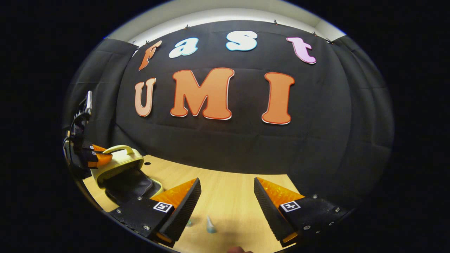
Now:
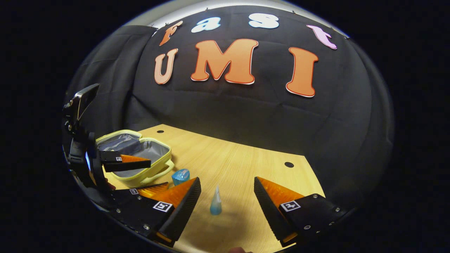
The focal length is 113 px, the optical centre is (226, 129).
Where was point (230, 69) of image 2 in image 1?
[208, 104]
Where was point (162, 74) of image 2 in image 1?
[143, 106]
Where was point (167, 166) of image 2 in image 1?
hidden
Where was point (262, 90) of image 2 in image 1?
[240, 123]
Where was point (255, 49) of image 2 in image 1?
[231, 79]
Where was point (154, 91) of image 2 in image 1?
[137, 122]
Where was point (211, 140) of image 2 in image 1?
[196, 170]
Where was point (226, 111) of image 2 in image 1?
[207, 144]
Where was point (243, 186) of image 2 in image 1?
[231, 210]
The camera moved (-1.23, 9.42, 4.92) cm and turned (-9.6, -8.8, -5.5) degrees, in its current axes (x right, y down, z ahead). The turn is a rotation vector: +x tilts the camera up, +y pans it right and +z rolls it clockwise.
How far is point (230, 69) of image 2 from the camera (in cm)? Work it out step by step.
Same point in image 1: (208, 104)
Lens distortion: too large to triangulate
Depth by eye: about 49.0 cm
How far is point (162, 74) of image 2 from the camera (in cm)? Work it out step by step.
Same point in image 1: (143, 106)
Lens distortion: too large to triangulate
Depth by eye: about 63.1 cm
